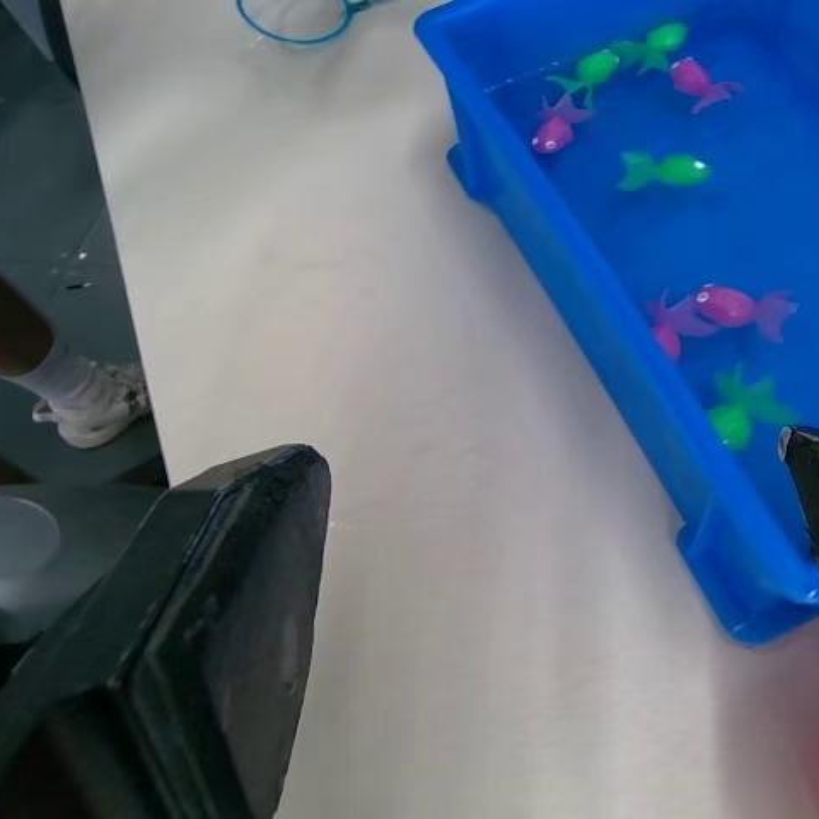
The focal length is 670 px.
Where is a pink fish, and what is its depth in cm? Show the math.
Location: (690, 75)
Endpoints: (687, 58), (719, 100)
Size in the image = √((719 − 687)² + (100 − 58)²) = 53 px
Actual size ≈ 2.5 cm
Distance = focal length × actual size / size in the image = 670 × 2.5 / 53 = 31.6 cm
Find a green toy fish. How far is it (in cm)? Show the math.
Location: (649, 55)
Endpoints: (625, 63), (682, 42)
Size in the image = √((682 − 625)² + (63 − 42)²) = 61 px
Actual size ≈ 2.9 cm
Distance = focal length × actual size / size in the image = 670 × 2.9 / 61 = 31.9 cm
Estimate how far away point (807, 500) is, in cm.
9.4
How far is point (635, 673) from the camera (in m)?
0.233
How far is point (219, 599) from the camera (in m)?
0.061
